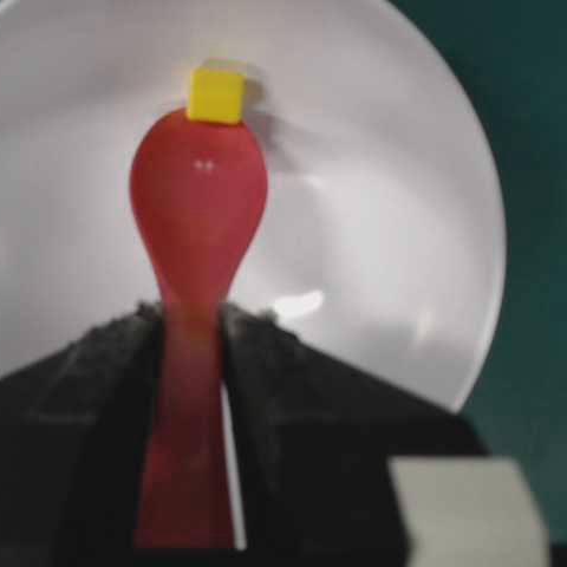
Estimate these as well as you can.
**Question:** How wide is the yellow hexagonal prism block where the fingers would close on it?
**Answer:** 1.3 cm

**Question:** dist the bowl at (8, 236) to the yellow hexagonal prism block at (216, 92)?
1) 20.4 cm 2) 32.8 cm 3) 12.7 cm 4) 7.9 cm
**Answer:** 4

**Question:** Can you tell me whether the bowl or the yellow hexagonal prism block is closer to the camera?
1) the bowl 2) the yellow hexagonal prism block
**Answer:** 2

